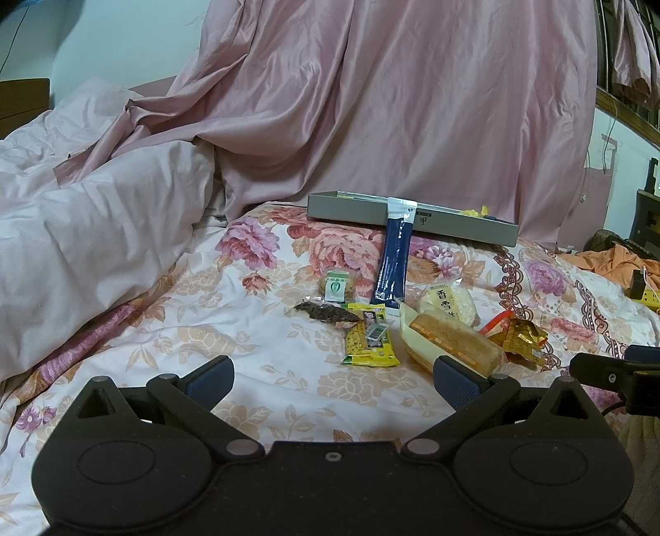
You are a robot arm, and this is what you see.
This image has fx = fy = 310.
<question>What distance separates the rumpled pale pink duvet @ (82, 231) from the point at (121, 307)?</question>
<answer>10.2 cm.</answer>
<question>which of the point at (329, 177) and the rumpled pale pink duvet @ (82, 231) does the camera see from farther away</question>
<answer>The point at (329, 177).</answer>
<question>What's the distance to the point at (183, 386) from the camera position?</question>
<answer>9.1 cm.</answer>
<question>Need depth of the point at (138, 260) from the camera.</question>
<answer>34.0 cm.</answer>
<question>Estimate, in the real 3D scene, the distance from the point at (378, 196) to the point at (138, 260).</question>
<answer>48.8 cm.</answer>
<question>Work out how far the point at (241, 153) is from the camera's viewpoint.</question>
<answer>51.7 cm.</answer>
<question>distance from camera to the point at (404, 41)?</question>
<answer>52.4 cm.</answer>
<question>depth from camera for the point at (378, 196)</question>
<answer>64.3 cm.</answer>
